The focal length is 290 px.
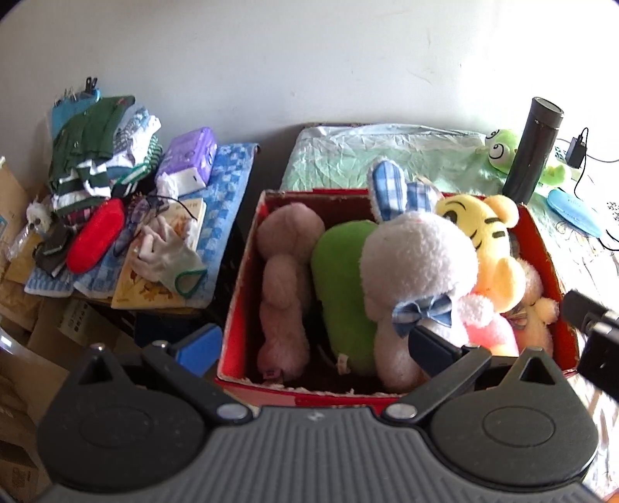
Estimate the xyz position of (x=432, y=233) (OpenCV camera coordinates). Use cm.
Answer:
(6.5, -1.4, 15.7)

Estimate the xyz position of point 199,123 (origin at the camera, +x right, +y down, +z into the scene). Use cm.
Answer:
(-30.8, -34.5, 63.9)

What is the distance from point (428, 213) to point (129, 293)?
42.0 cm

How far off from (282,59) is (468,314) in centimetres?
59.2

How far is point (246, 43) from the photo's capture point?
471mm

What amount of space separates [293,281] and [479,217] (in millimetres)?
155

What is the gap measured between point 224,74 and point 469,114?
1.881 feet

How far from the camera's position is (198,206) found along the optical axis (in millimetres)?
460

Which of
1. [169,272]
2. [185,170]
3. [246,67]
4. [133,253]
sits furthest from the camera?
[246,67]

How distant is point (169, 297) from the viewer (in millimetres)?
367

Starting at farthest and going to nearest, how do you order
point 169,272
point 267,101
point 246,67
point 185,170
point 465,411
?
point 267,101 > point 246,67 > point 185,170 > point 169,272 > point 465,411

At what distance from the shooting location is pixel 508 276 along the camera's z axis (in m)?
0.176

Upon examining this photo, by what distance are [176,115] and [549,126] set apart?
80.3 cm

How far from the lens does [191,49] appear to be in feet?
1.556

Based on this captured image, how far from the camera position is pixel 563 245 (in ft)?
1.213

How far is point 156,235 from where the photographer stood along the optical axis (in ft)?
1.334

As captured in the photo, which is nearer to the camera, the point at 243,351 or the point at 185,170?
the point at 243,351

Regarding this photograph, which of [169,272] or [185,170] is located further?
[185,170]

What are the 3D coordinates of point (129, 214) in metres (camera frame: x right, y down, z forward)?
(-0.362, -0.083, 0.460)

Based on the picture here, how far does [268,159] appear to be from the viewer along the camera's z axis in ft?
2.364

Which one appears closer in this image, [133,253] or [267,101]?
[133,253]

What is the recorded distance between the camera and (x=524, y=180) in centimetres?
38.7

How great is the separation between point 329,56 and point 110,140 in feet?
1.542
